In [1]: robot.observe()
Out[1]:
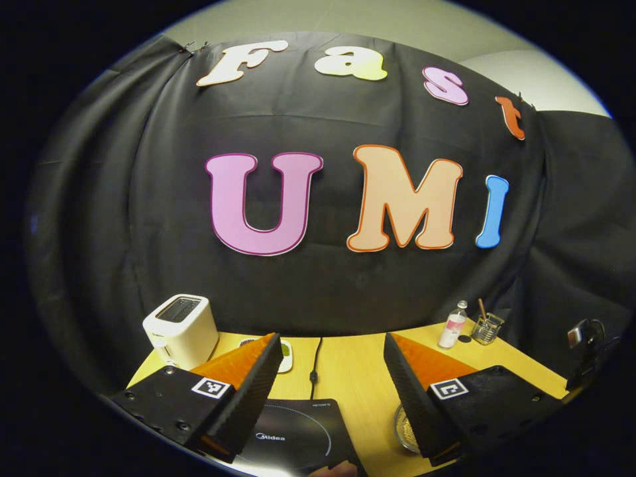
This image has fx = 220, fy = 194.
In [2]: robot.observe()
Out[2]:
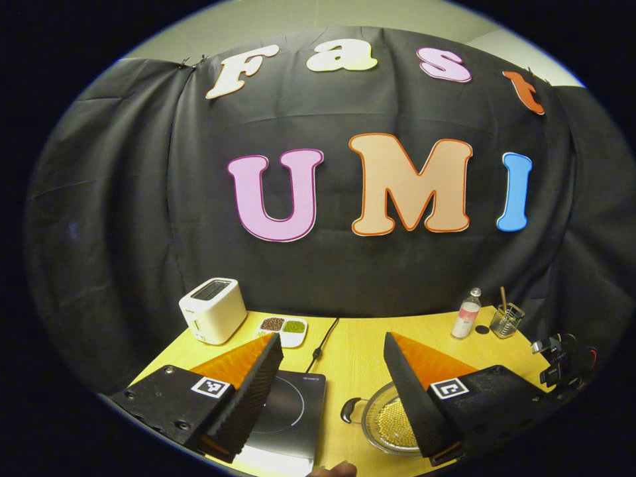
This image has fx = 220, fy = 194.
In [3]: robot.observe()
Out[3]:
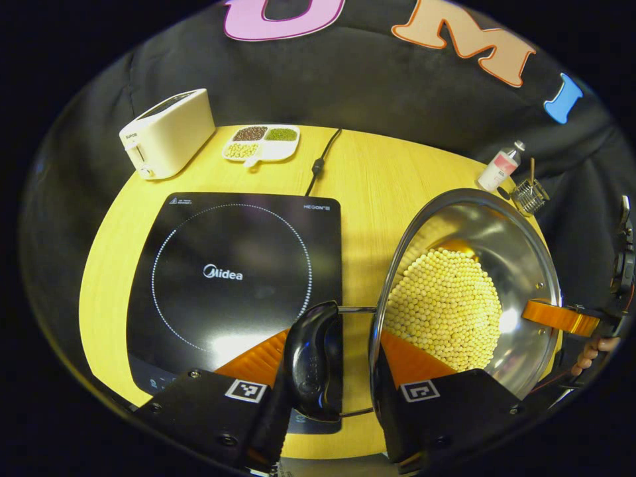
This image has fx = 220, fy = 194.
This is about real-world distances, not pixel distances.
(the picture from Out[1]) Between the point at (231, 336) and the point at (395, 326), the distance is 20.8 inches.
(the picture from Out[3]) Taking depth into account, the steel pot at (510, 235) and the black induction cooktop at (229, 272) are 12.3 inches apart.
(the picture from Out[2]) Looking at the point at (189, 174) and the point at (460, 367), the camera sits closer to the point at (460, 367).
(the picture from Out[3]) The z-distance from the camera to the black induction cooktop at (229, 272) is 8.6 inches.
